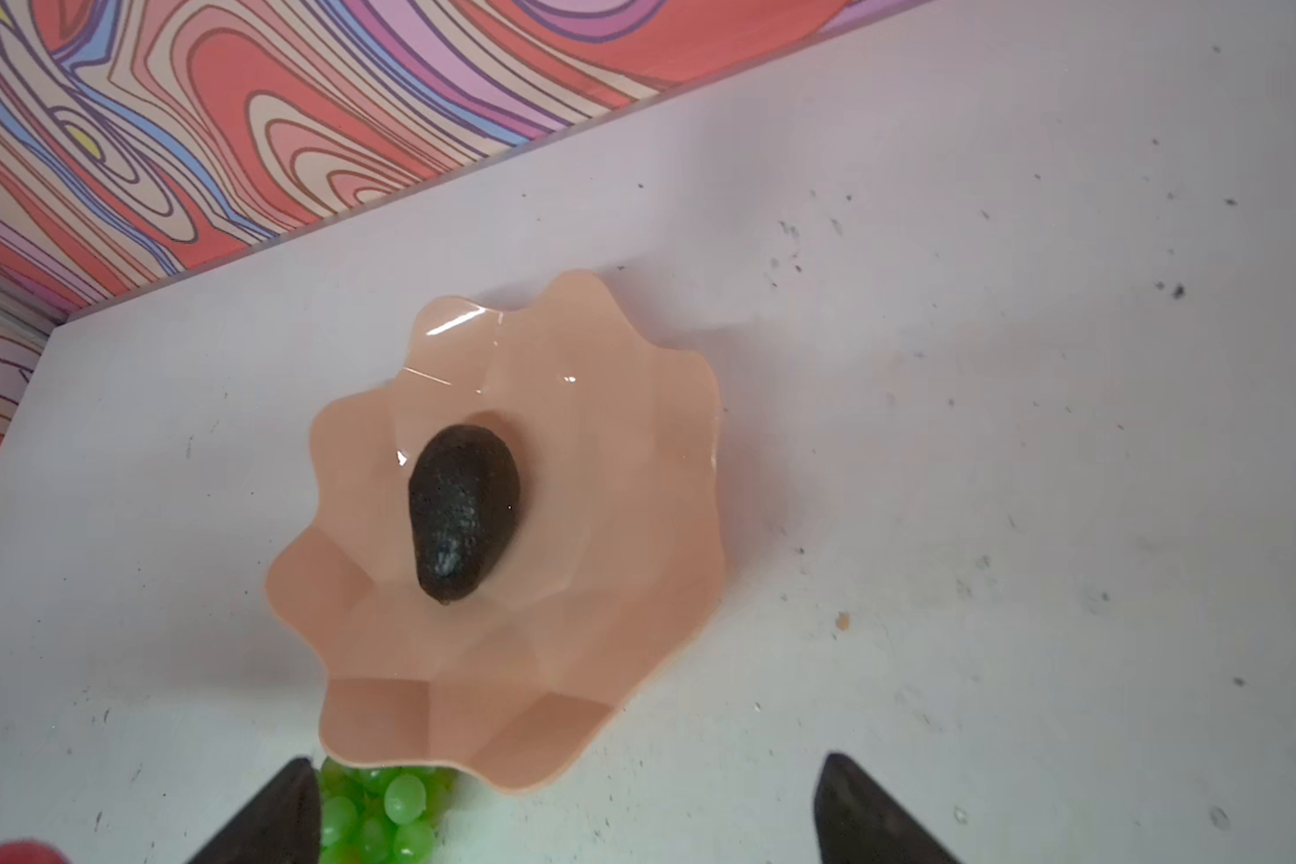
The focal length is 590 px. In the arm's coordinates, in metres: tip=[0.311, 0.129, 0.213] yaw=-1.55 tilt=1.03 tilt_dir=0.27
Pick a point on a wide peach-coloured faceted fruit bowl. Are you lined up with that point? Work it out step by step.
Wide peach-coloured faceted fruit bowl: pixel (483, 683)
Spot straight below the gripper: (730, 795)
Gap right in the picture ≈ -0.110 m
Gap up in the picture ≈ 0.047 m
Picture right, in the arm's axes = (cos(yaw), sin(yaw)) = (cos(-1.55), sin(-1.55)) = (0.021, -1.000)
Picture up, in the arm's axes = (-sin(yaw), cos(yaw)) = (1.000, 0.021)
Move = gap right × picture right + gap up × picture up = -0.110 × (0.021, -1.000) + 0.047 × (1.000, 0.021) = (0.045, 0.111) m
Goal = tip + move = (0.311, 0.129) + (0.045, 0.111) = (0.356, 0.240) m
Distance to move = √(0.045² + 0.111²) = 0.120 m
Lined up (within 0.02 m)? 0.120 ≥ 0.02, so no
